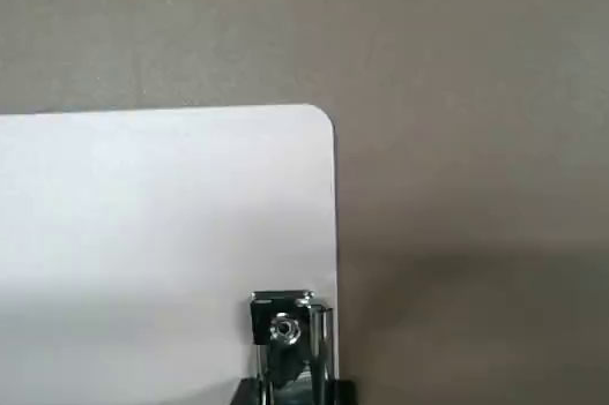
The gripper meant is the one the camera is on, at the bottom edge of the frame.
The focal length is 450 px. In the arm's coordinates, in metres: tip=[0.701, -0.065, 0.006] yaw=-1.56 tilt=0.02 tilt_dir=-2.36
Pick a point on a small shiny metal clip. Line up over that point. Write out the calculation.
Small shiny metal clip: at (289, 357)
Spot straight below the gripper: (299, 404)
Error right in the image ≈ -0.002 m
Error up in the image ≈ 0.020 m
Image right, in the arm's axes = (cos(yaw), sin(yaw)) = (cos(-1.56), sin(-1.56)) = (0.011, -1.000)
Image up, in the arm's axes = (-sin(yaw), cos(yaw)) = (1.000, 0.011)
Move = error right × image right + error up × image up = -0.002 × (0.011, -1.000) + 0.020 × (1.000, 0.011) = (0.020, 0.002) m
Goal = tip + move = (0.701, -0.065) + (0.020, 0.002) = (0.721, -0.063) m
Distance to move = √(0.020² + 0.002²) = 0.02010 m
Lined up before moving (within 0.02 m)? 0.02010 ≥ 0.02, so no
